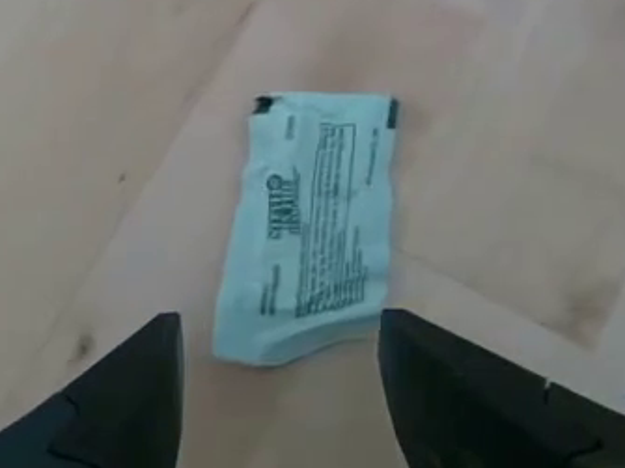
> Does the eighth packet seen at (308, 226) fall at a range of less than 4.9cm from the camera? True or false?
false
> Report the depth value at the spot at pixel (116, 198).
11.7cm
> Let me know the depth of the spot at pixel (333, 351).
11.3cm
> The spot at pixel (362, 211) — depth?
12.0cm
> How far apart are the spot at pixel (338, 114) and the eighth packet seen at (308, 226) in real space, point to point?
2.4cm
> In this picture, how far from the camera is the spot at pixel (571, 301)?
11.9cm
> Please report the distance between the lens and the spot at pixel (474, 280).
11.9cm
> Is the spot at pixel (506, 405) in excess of 20cm from the lens? True or false?
false
